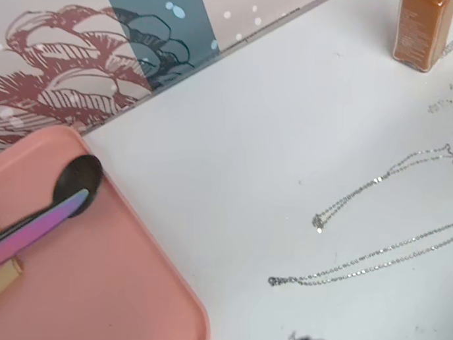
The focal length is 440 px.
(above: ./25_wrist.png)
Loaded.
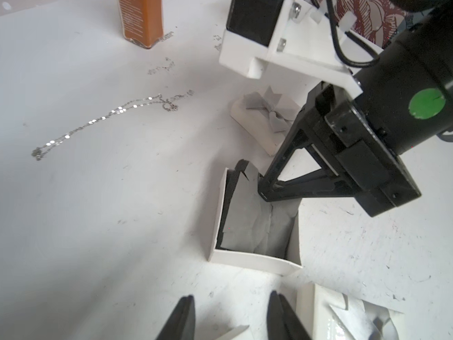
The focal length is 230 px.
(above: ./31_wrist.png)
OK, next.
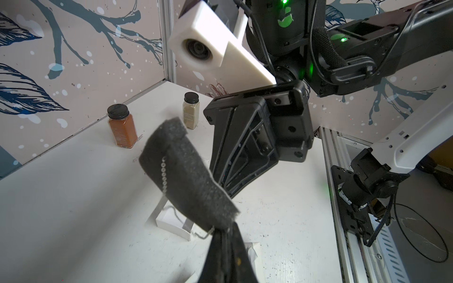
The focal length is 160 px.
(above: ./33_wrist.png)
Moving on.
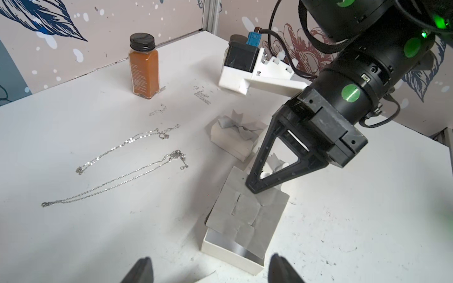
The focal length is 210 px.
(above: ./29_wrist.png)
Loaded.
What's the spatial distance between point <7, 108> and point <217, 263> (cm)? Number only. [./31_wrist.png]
25.3
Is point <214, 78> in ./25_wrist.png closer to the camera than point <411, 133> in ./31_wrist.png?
No
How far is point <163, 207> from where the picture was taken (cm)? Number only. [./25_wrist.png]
39.6
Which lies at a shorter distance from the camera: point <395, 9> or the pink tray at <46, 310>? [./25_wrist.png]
pink tray at <46, 310>
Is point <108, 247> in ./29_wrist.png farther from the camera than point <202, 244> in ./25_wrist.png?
No
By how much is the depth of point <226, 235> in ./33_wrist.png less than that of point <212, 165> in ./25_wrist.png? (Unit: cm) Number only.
32.9
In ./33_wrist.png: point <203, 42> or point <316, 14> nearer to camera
point <203, 42>
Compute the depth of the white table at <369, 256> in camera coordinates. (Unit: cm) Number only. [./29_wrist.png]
30.1
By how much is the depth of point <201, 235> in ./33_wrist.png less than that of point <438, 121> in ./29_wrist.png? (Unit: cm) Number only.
25.7
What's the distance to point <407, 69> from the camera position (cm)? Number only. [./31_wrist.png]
12.1
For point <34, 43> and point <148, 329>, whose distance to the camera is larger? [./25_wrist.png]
point <34, 43>
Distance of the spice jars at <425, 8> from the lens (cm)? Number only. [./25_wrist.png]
35.9
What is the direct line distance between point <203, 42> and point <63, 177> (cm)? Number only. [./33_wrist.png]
44.9
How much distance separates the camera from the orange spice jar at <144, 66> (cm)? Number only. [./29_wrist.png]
37.8
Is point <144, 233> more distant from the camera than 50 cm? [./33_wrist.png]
No
